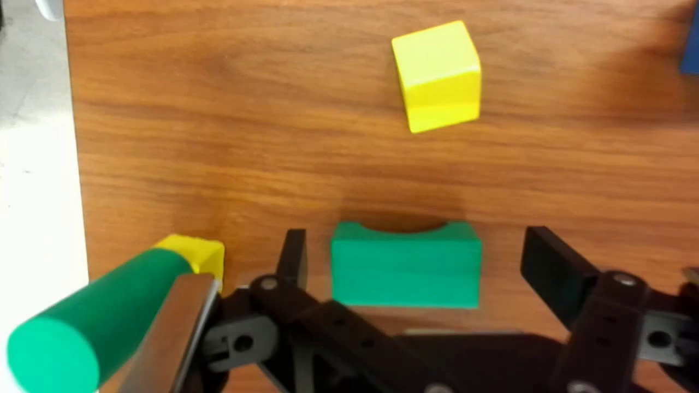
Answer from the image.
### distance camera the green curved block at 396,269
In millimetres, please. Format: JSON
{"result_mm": 157}

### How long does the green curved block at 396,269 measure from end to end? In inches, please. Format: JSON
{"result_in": 2.3}

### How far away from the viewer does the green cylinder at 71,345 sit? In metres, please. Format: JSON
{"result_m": 0.117}

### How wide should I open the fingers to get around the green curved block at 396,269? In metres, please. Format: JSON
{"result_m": 0.029}

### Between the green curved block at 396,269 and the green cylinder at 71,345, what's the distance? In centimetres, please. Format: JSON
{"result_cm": 10.8}

